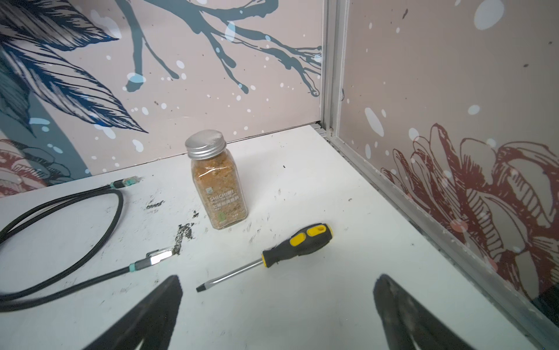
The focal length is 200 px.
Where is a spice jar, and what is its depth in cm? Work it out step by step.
Position in the image: (219, 181)
Edges: (199, 131), (232, 224)
Size in pixels = sqrt((232 - 199)^2 + (224 - 131)^2) = 99 px
Real size ≈ 11.9 cm
Distance = focal length * real size / size in pixels = 200 * 11.9 / 99 = 24.0 cm
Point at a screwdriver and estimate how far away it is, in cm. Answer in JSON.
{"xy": [272, 257], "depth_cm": 21.3}
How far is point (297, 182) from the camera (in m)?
0.326
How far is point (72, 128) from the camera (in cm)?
39.0
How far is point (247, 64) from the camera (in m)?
0.419
